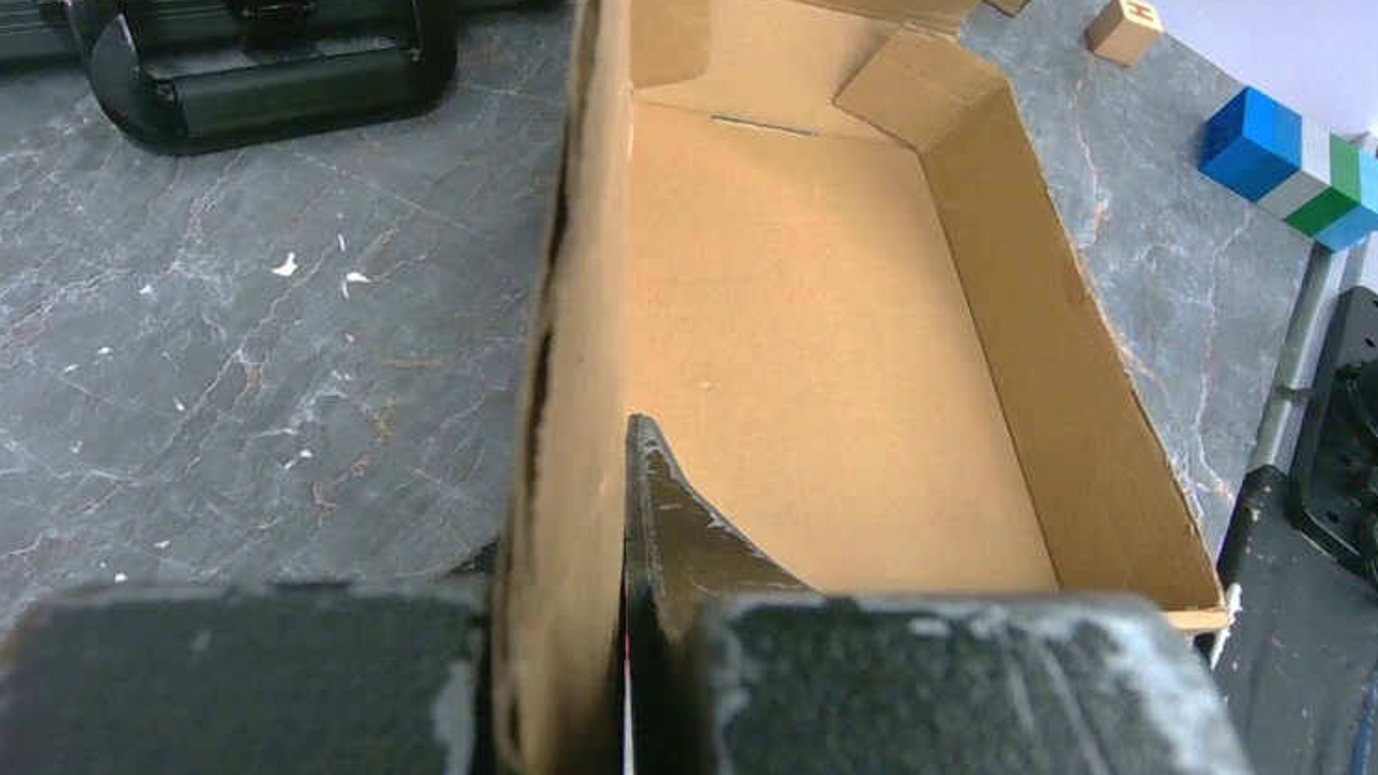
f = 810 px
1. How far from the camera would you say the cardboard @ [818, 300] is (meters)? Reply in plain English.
From the viewpoint of this photo, the cardboard @ [818, 300] is 0.353 meters away.
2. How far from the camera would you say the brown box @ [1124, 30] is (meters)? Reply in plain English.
From the viewpoint of this photo, the brown box @ [1124, 30] is 0.527 meters away.
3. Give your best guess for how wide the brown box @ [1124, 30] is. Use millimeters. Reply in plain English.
From the image, the width of the brown box @ [1124, 30] is estimated at 39 millimeters.
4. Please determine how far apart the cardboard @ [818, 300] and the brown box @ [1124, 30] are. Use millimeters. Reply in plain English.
Measured point to point, the cardboard @ [818, 300] and the brown box @ [1124, 30] are 353 millimeters apart.
